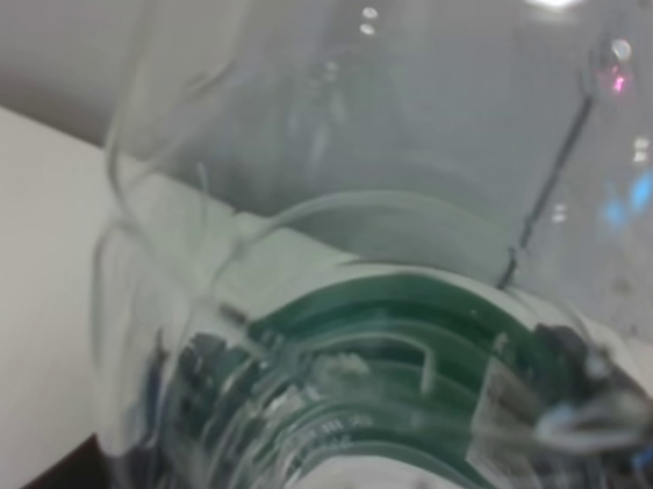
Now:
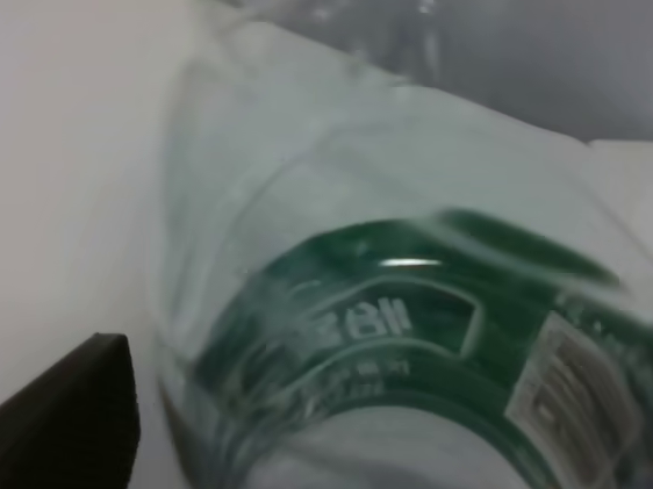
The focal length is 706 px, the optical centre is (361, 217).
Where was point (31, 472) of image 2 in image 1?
on the gripper
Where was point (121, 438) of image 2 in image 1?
on the gripper
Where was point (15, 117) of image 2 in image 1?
[37, 298]
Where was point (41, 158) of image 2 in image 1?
[58, 328]
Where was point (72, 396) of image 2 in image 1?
on the gripper
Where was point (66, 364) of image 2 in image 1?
on the gripper
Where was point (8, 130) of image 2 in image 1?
[34, 308]
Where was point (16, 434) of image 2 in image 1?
on the gripper
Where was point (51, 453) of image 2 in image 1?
on the gripper
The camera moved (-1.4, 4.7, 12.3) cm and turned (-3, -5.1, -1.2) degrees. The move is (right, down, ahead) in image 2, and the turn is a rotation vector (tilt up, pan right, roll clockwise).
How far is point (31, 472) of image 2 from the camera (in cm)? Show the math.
Same point in image 1: it moves with the camera, so can't triangulate
Depth by eye ≈ 8.0 cm
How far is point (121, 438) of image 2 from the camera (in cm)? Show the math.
Same point in image 1: it moves with the camera, so can't triangulate
Depth by eye ≈ 10.4 cm
